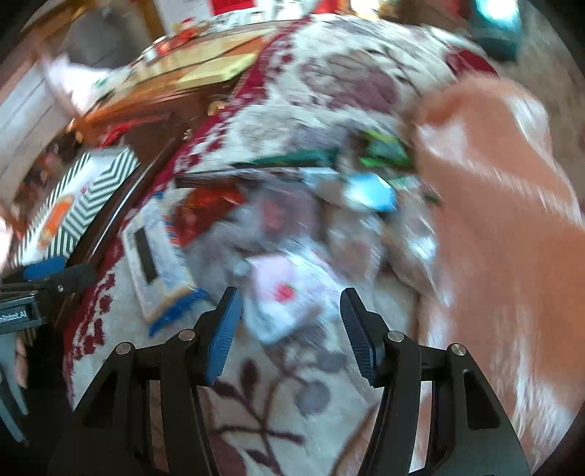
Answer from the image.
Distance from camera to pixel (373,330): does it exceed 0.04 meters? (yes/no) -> yes
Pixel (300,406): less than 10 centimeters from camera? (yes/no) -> no
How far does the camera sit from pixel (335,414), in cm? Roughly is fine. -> 12 centimeters
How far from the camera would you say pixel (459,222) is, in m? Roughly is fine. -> 0.15 meters
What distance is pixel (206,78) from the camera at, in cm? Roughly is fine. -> 41 centimeters
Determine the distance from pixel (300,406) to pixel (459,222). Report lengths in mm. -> 191 millimeters
